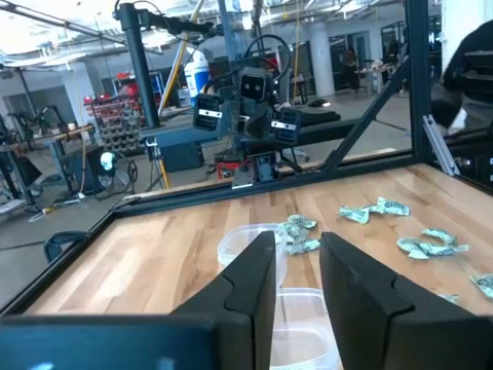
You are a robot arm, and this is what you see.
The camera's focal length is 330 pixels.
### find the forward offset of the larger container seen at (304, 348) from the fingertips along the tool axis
4.1in

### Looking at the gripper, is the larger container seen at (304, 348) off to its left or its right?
right

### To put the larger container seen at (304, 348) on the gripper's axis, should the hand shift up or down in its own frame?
down

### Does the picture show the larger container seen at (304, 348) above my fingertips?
no

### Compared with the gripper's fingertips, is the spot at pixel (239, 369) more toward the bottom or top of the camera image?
bottom

